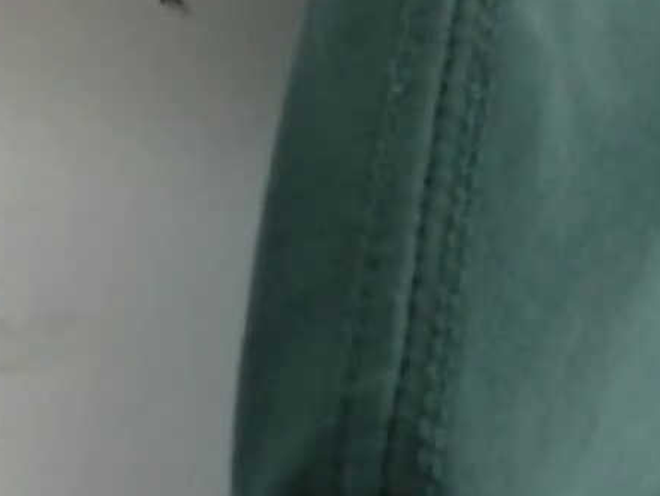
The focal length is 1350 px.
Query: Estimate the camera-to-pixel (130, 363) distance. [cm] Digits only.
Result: 18.2
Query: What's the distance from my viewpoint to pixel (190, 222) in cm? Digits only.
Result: 18.3
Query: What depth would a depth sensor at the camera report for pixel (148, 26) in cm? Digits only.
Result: 18.1
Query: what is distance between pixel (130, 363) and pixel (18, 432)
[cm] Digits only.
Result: 1.7
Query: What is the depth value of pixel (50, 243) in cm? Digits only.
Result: 17.9
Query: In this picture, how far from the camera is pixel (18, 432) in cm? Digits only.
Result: 17.9
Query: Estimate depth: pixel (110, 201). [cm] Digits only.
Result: 18.1
